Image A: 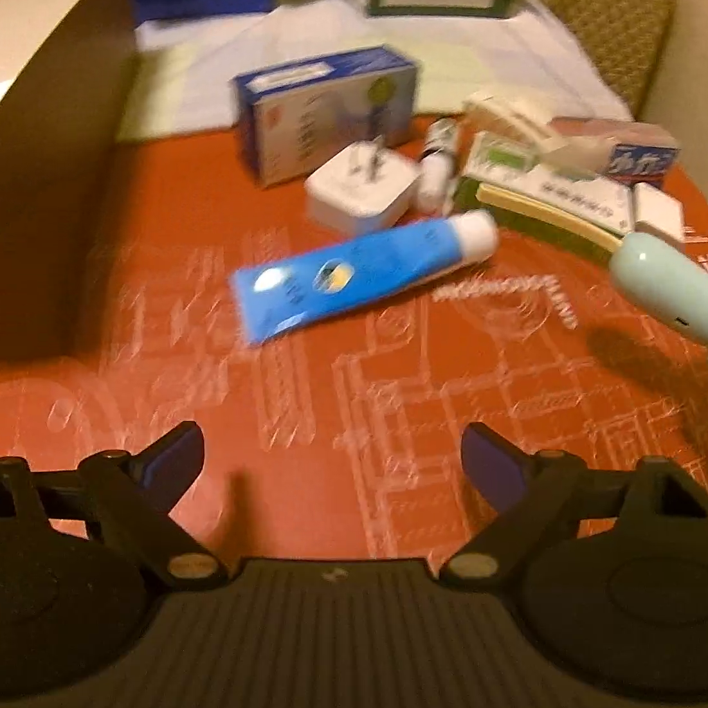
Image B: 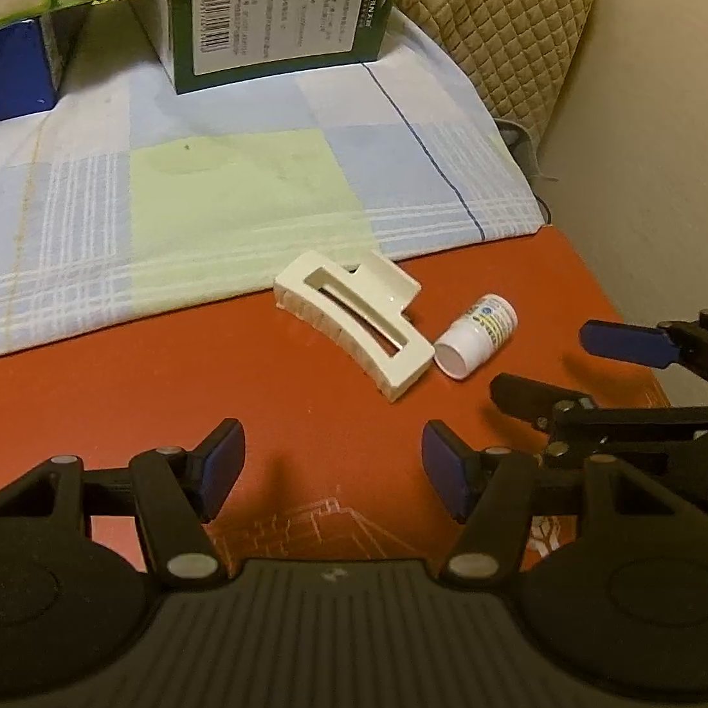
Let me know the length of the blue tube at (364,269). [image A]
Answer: ~14.3 cm
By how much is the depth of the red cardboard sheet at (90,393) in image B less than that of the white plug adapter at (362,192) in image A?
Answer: 3.9 cm
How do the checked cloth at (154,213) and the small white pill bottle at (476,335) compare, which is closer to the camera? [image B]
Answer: the small white pill bottle
